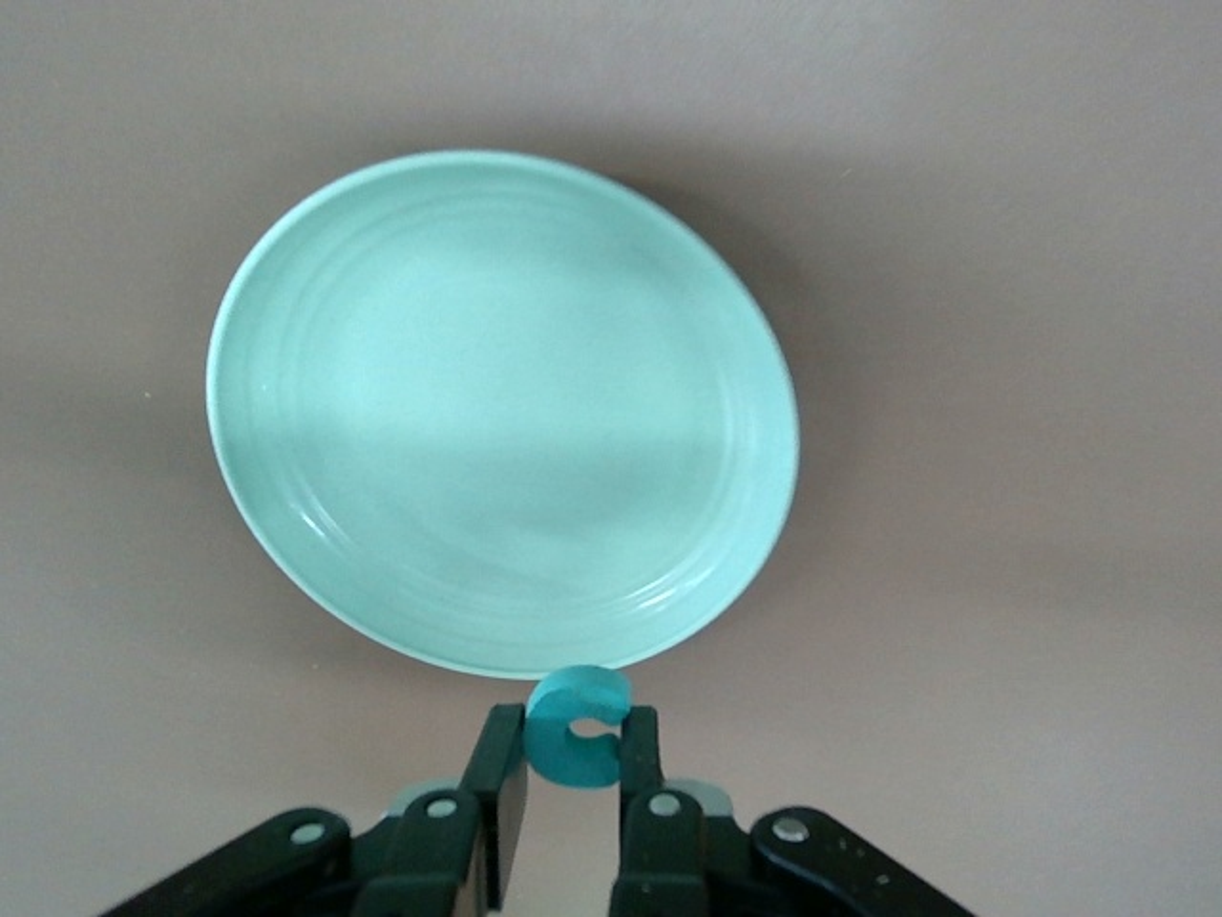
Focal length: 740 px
**Question:** Does a 40 centimeters opening suffice to grasp the green plate seen at <503, 419> across its width?
**Answer:** yes

**Question:** What's the distance from my viewpoint to the green plate seen at <503, 419>?
**Answer:** 26.7 centimeters

